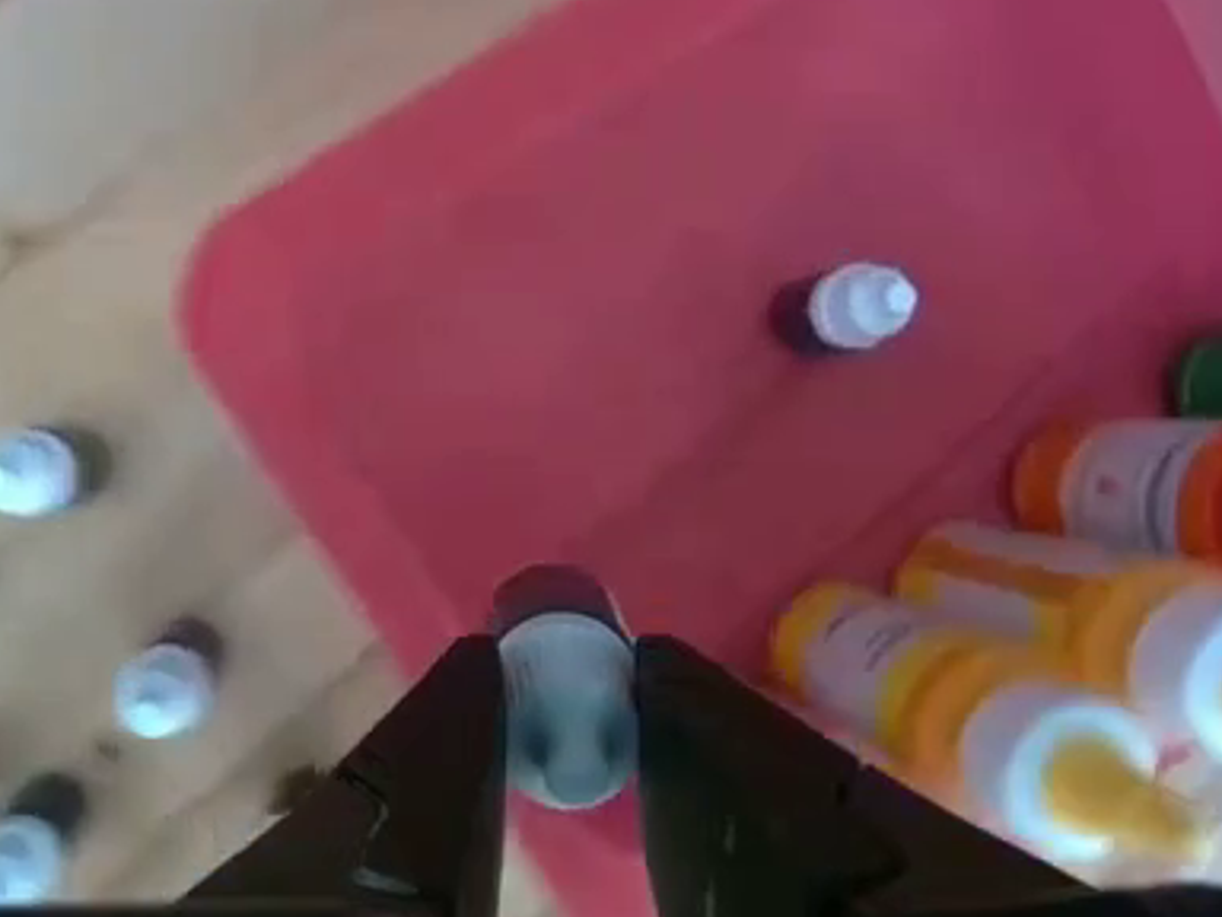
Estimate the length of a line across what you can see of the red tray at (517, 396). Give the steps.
Actual span ~ 24.9 cm
Edges: (328, 550), (1166, 4)
Span in pixels = sqrt((1166 - 328)**2 + (550 - 4)**2) = 1000 px
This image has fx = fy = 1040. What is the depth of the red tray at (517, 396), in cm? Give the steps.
Distance from the camera = focal length * actual span / span in pixels = 1040 * 24.9 / 1000 = 25.9 cm
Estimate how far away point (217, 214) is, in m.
0.24
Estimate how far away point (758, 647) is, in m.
0.26
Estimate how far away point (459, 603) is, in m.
0.25
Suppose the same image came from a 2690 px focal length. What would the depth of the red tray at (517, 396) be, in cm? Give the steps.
Distance from the camera = focal length * actual span / span in pixels = 2690 * 24.9 / 1000 = 67.0 cm
